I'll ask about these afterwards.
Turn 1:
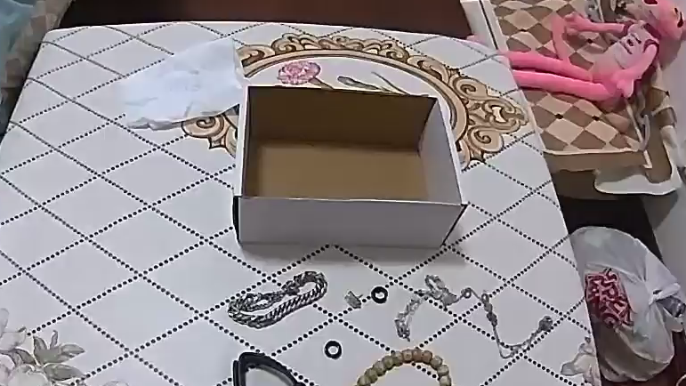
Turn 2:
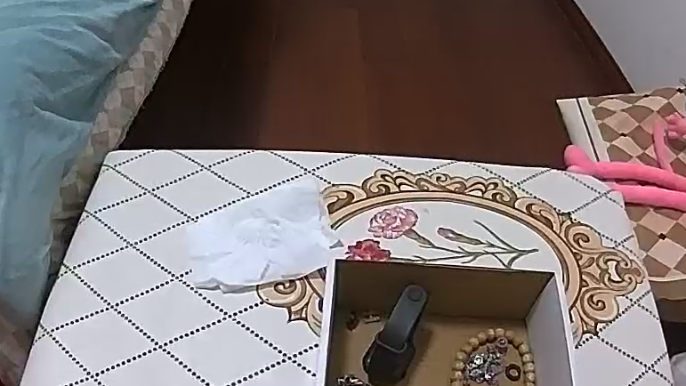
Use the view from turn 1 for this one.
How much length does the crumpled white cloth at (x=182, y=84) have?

I'd put the crumpled white cloth at (x=182, y=84) at 0.131 m.

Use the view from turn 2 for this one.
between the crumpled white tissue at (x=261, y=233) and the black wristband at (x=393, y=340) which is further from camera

The farther one is the crumpled white tissue.

